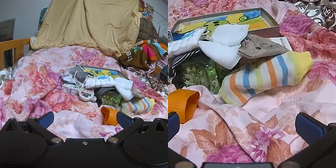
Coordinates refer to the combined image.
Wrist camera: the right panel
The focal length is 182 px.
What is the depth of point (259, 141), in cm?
24.0
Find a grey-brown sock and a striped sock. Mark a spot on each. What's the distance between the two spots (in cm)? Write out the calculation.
Grey-brown sock: at (260, 48), depth ≈ 34.2 cm
Striped sock: at (267, 76), depth ≈ 32.7 cm
Difference in the image plane ≈ 5.4 cm
Depth difference = 34.2 - 32.7 = 1.5 cm
Straight-line distance = √(difference in the image plane² + depth difference²) = √(5.4² + 1.5²) = 5.6 cm
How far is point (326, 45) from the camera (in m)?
0.43
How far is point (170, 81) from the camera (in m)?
0.38
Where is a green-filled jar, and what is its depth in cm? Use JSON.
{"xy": [198, 75], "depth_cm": 38.5}
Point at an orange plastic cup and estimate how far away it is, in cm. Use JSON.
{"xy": [182, 102], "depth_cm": 29.6}
